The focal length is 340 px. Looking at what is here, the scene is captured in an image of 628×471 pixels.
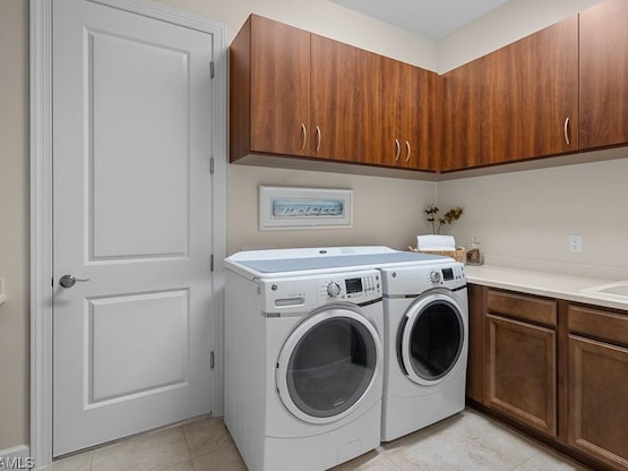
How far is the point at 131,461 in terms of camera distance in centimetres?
171

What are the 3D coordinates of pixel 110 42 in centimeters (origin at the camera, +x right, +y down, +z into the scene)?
(-107, -101, 178)

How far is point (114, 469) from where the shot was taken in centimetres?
165

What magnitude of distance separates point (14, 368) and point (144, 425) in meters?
0.70

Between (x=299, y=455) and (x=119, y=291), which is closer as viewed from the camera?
(x=299, y=455)

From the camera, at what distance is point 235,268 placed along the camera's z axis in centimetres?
178

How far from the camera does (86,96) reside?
174 cm

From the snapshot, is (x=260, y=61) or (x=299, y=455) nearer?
(x=299, y=455)

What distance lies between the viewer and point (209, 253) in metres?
2.07

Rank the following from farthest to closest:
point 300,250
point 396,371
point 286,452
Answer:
1. point 300,250
2. point 396,371
3. point 286,452

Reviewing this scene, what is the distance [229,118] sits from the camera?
2095mm

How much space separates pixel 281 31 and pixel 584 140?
5.70ft

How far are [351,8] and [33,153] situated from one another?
2.29 metres

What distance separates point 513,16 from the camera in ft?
7.98

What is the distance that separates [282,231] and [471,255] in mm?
1472

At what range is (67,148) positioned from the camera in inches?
67.0

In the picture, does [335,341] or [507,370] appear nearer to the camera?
[335,341]

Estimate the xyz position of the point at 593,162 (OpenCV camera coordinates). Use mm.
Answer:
(1719, -448, 2053)

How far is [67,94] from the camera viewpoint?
1691mm

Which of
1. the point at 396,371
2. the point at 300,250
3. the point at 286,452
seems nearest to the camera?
the point at 286,452

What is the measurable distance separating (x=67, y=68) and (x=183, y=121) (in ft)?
1.88

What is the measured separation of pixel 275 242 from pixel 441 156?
4.66 ft

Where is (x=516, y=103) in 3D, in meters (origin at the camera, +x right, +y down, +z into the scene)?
(1.25, -0.82, 2.07)
